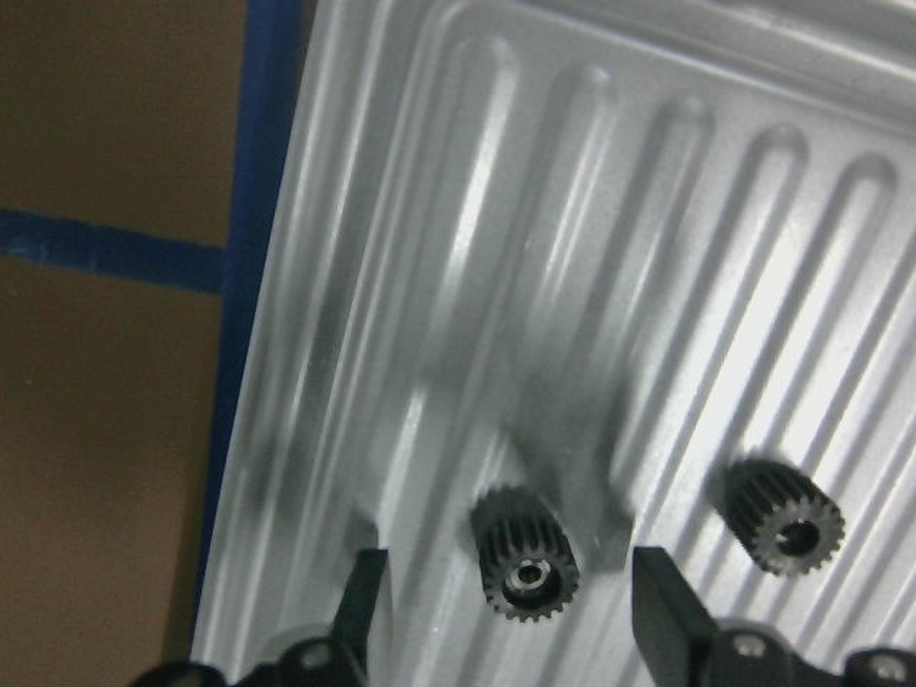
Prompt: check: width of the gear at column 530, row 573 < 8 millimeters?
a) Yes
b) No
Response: b) No

